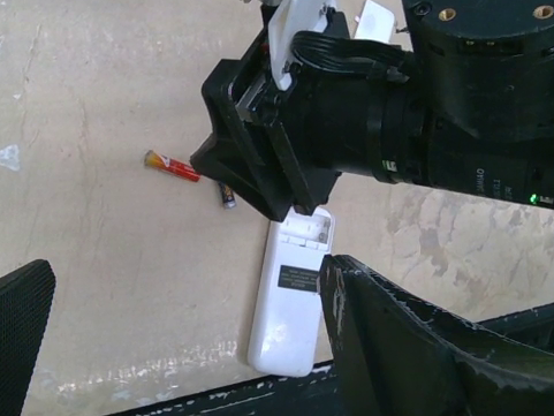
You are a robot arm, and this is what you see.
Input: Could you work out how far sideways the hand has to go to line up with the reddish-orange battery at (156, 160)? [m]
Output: 0.038 meters to the left
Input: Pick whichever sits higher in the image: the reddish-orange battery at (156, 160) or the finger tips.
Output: the reddish-orange battery at (156, 160)
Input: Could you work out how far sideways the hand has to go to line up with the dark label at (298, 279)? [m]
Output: 0.070 meters to the right
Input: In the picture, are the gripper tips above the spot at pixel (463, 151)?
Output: no
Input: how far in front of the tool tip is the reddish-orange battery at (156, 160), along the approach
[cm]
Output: ~17.1 centimeters
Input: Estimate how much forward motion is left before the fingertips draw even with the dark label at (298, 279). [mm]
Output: ~120 millimeters
